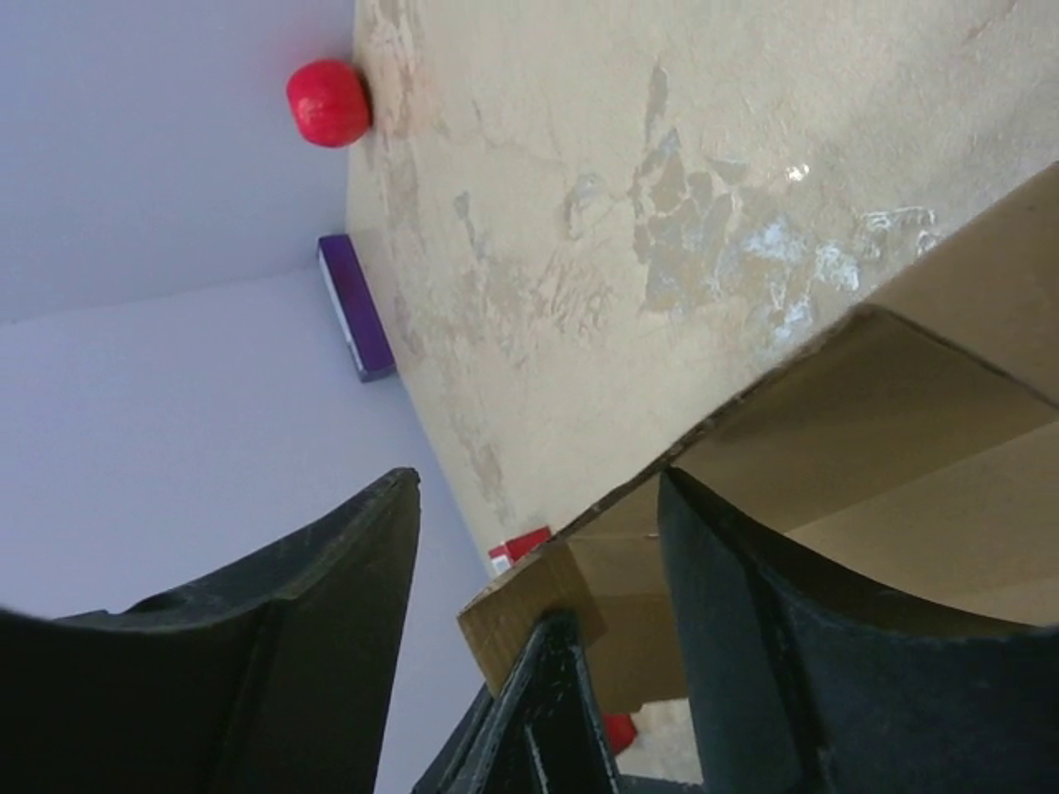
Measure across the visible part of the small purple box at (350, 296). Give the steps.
Physical size ≈ 19.2 cm
Opposite edges: (329, 238), (380, 378)
Apparent size = √((380 − 329)² + (378 − 238)²) = 149 px
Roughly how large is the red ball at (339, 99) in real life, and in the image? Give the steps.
Physical size ≈ 6.9 cm
Opposite edges: (295, 115), (365, 91)
Apparent size = √((365 − 295)² + (115 − 91)²) = 74 px
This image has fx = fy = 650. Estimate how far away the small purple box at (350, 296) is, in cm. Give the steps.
Distance = focal length × physical size / apparent size = 650 × 19.2 / 149 = 83.8 cm
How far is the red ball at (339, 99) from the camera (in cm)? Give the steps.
Distance = focal length × physical size / apparent size = 650 × 6.9 / 74 = 60.6 cm
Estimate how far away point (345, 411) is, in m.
0.821
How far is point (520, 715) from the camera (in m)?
0.204
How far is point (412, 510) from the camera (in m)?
0.142
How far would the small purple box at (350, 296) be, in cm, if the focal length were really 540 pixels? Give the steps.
Distance = focal length × physical size / apparent size = 540 × 19.2 / 149 = 69.6 cm
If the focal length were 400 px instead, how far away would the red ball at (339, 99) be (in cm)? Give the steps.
Distance = focal length × physical size / apparent size = 400 × 6.9 / 74 = 37.3 cm
